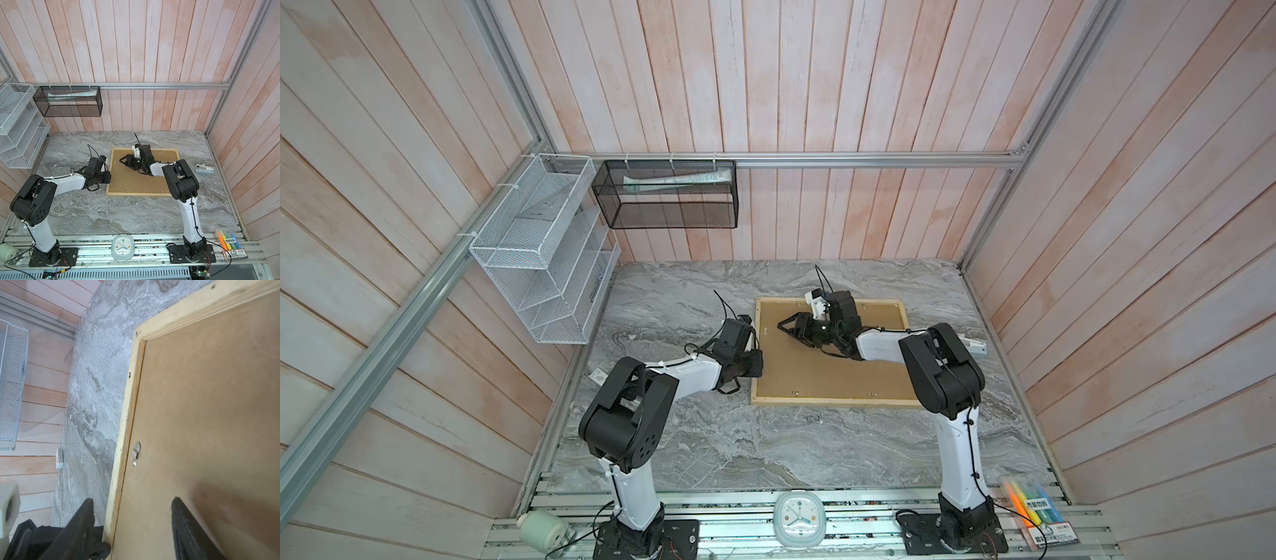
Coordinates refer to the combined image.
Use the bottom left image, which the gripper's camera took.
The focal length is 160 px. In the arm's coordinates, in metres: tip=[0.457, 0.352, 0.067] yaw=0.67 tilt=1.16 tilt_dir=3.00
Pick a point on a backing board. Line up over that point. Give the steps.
Backing board: pixel (258, 401)
Going straight down, the gripper lands at: (175, 497)
Error right in the picture ≈ 0.061 m
Error up in the picture ≈ 0.051 m
Picture right, in the arm's axes = (cos(yaw), sin(yaw)) = (cos(0.67), sin(0.67)) = (0.784, 0.621)
Picture up, in the arm's axes = (-sin(yaw), cos(yaw)) = (-0.621, 0.784)
Move = error right × picture right + error up × picture up = 0.061 × (0.784, 0.621) + 0.051 × (-0.621, 0.784) = (0.016, 0.078) m
New position = tip + move = (0.457, 0.352) + (0.016, 0.078) = (0.473, 0.430) m
Distance to move = √(0.016² + 0.078²) = 0.080 m
Already lined up (within 0.02 m)? 0.080 ≥ 0.02, so no
